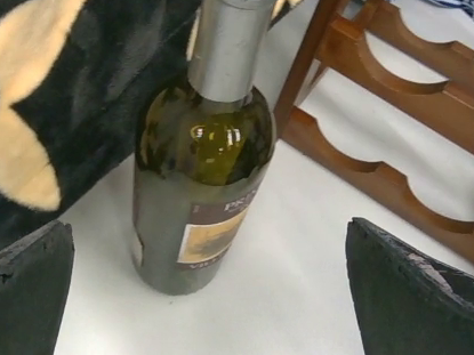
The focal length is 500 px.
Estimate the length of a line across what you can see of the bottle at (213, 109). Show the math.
True span ≈ 6.2 cm
Endpoints: (162, 88), (274, 135)
Span in the image = √((274 - 162)² + (135 - 88)²) = 121 px
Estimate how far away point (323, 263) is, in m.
0.429
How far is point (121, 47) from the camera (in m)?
0.284
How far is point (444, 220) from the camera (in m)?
0.443
